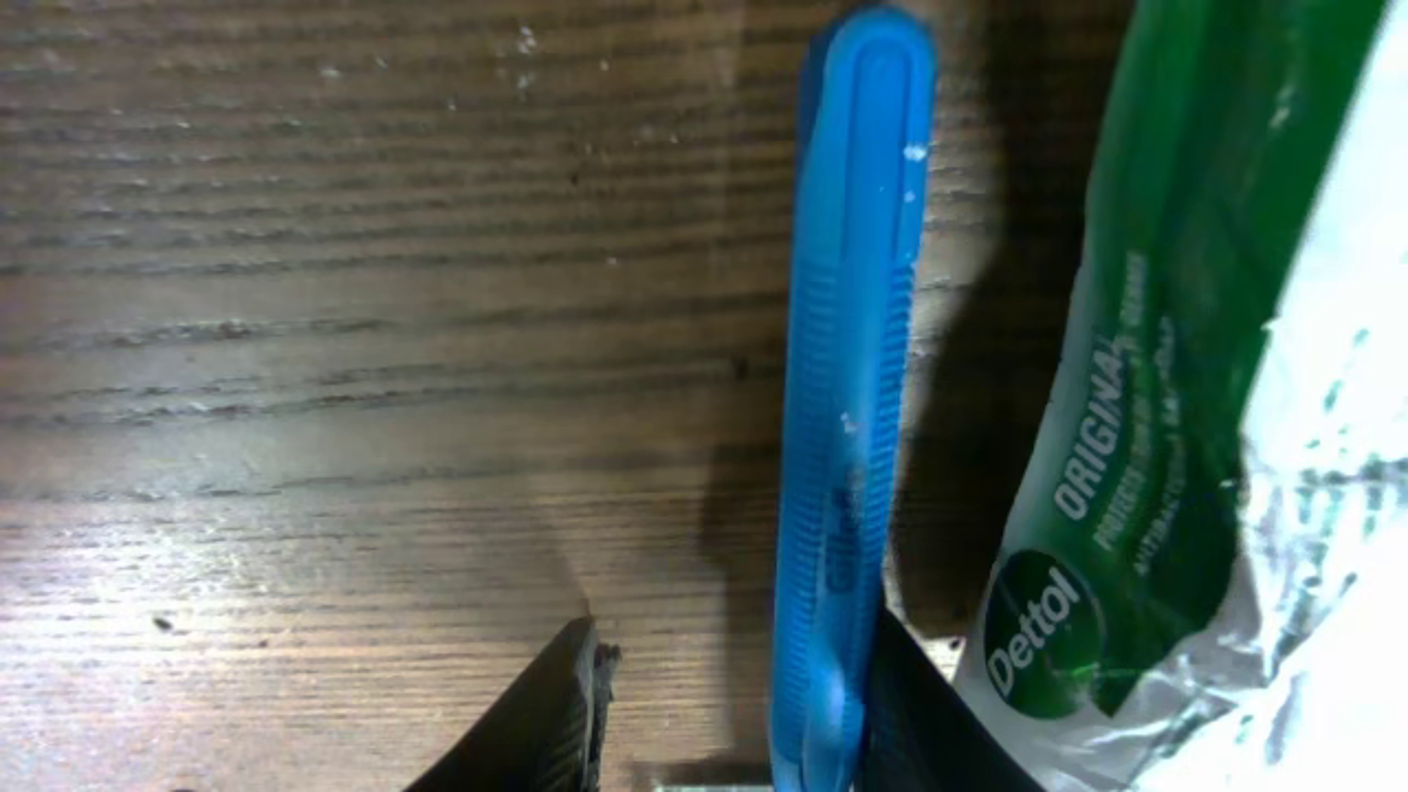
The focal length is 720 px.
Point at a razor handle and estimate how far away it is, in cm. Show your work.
Pixel: (856, 375)
Opposite edges: (784, 394), (902, 404)
Span in pixels = sqrt((902 - 784)^2 + (404 - 394)^2) = 118 px
True span: about 1.1 cm
Distance from the camera = focal length * true span / span in pixels = 720 * 1.1 / 118 = 6.7 cm
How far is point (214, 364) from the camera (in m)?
0.079
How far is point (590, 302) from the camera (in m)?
0.075
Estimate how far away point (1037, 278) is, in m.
0.073
